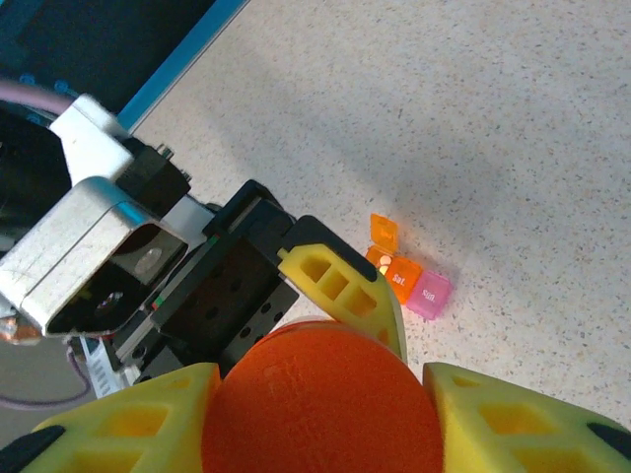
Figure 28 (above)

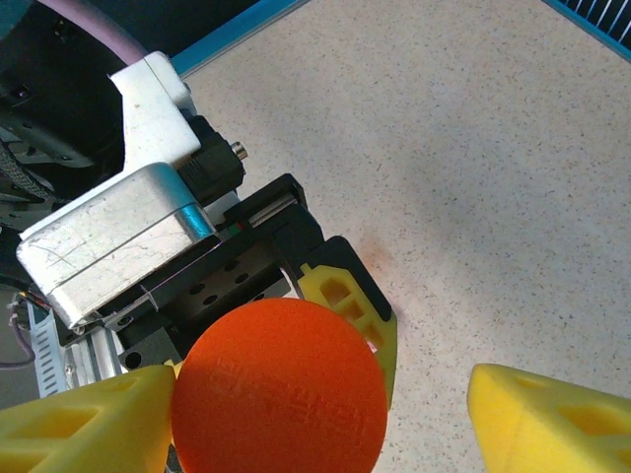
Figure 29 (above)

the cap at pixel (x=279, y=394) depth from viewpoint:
9 centimeters.
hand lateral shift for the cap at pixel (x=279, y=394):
Left 1 centimeter.
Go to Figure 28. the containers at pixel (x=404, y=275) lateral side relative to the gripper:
Right.
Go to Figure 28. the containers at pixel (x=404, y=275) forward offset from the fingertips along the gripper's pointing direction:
24 centimeters.
